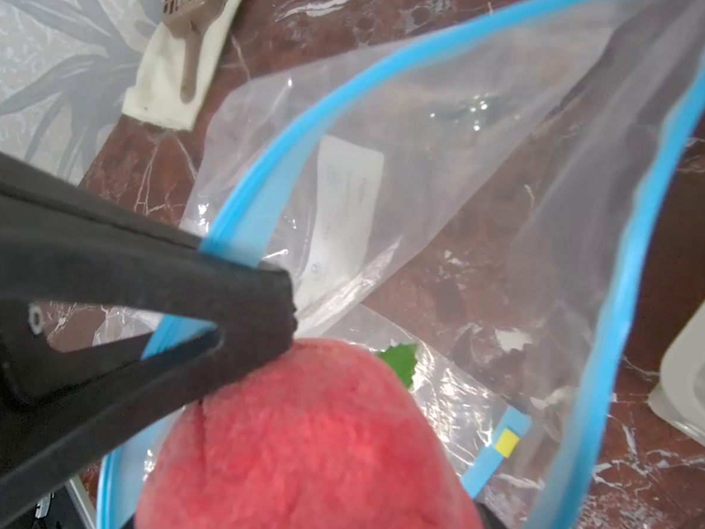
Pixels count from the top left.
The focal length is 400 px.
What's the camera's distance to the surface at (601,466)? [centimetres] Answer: 23.3
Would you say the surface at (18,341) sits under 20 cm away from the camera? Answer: Yes
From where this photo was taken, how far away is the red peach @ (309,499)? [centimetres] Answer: 6.7
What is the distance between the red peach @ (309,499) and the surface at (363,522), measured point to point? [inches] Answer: 0.4
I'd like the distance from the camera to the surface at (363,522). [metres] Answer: 0.066
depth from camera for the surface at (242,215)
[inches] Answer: 3.0
